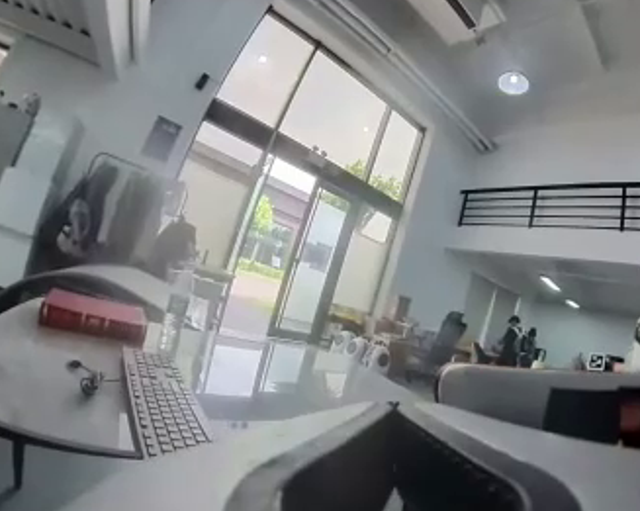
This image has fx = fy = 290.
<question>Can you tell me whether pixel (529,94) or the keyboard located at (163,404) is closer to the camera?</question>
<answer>The keyboard located at (163,404)</answer>
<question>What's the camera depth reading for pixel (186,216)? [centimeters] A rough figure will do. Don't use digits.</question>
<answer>Three hundred sixty-eight centimetres</answer>
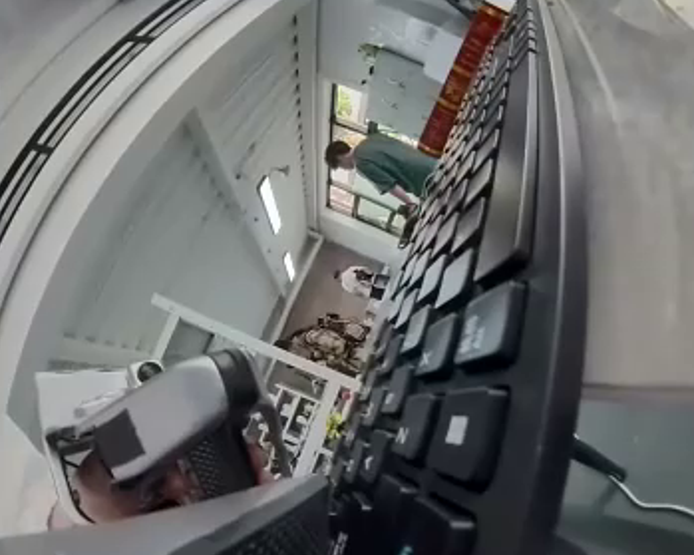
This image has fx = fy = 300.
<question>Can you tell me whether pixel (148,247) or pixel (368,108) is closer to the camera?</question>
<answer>Pixel (148,247)</answer>
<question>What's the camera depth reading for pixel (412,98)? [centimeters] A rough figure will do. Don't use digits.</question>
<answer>Three hundred four centimetres</answer>
